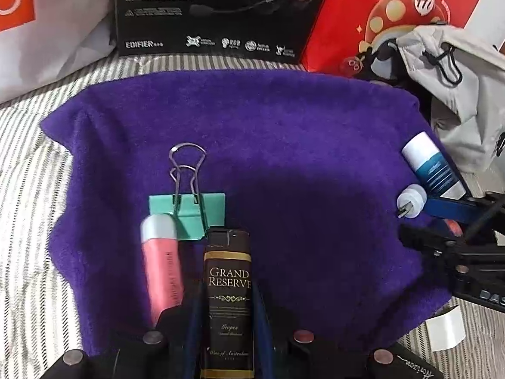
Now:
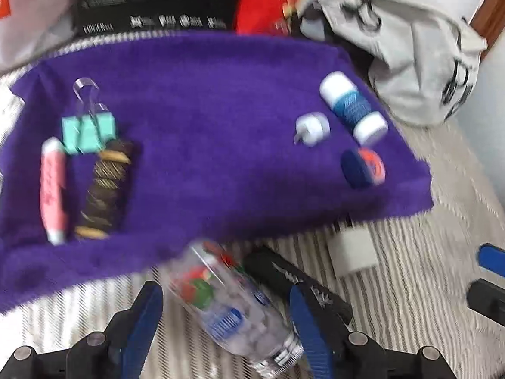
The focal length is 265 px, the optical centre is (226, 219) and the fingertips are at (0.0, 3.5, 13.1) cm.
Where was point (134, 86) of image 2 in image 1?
[213, 134]
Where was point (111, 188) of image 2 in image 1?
[239, 301]
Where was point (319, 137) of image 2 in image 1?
[419, 211]
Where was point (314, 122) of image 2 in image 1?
[417, 196]
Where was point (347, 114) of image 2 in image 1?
[432, 180]
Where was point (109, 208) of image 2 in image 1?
[245, 332]
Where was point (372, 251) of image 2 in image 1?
[464, 328]
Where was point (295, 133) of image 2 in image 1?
[397, 205]
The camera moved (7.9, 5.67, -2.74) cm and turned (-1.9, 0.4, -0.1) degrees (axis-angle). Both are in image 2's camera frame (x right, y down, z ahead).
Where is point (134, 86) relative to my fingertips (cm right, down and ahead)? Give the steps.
In image 1: (213, 134)
Lens distortion: too large to triangulate
Depth ≈ 21.4 cm
Right of the camera ≈ -8.6 cm
Down from the camera ≈ -12.4 cm
Offset = (right, down, depth) − fingertips = (-8.6, -12.4, 21.4) − (0.0, 3.5, 13.1) = (-8.6, -15.9, 8.3) cm
Would closing now pinch that exact spot? no
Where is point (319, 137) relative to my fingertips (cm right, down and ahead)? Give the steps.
In image 1: (419, 211)
Lens distortion: too large to triangulate
Depth ≈ 20.5 cm
Right of the camera ≈ 7.8 cm
Down from the camera ≈ -6.8 cm
Offset = (right, down, depth) − fingertips = (7.8, -6.8, 20.5) − (0.0, 3.5, 13.1) = (7.8, -10.3, 7.4) cm
Would closing now pinch that exact spot? no
